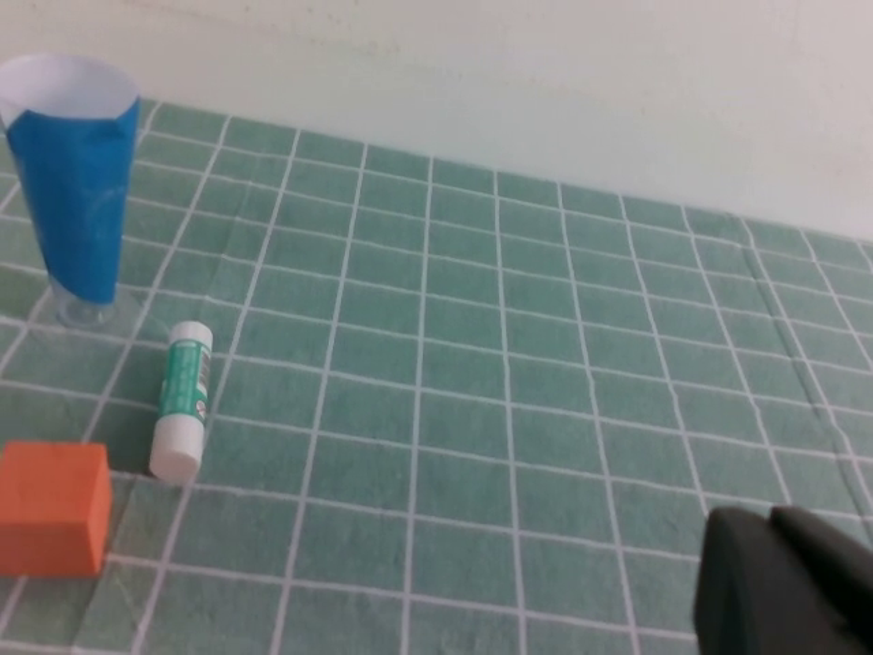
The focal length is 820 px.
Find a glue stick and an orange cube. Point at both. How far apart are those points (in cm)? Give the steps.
Glue stick: at (178, 446), depth ≈ 34.9 cm
Orange cube: at (56, 485), depth ≈ 30.3 cm
Offset in the image plane ≈ 3.1 cm
Depth offset = 34.9 − 30.3 = 4.6 cm
Total distance = √(offset in the image plane² + depth offset²) = √(3.1² + 4.6²) = 5.5 cm
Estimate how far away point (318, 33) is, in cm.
57.1
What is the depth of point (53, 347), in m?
0.401
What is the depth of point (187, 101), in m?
0.603
